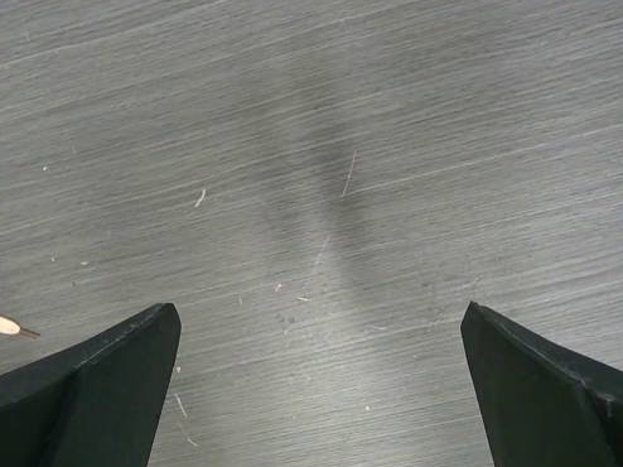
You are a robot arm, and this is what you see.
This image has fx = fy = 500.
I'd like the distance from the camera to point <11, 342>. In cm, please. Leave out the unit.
33.3
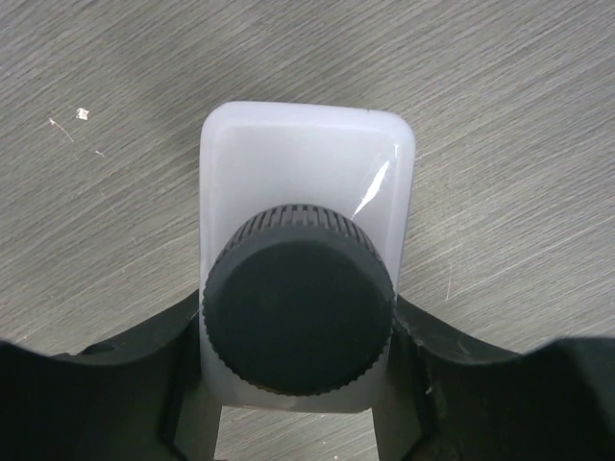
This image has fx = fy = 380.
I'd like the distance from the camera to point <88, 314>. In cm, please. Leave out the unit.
26.2
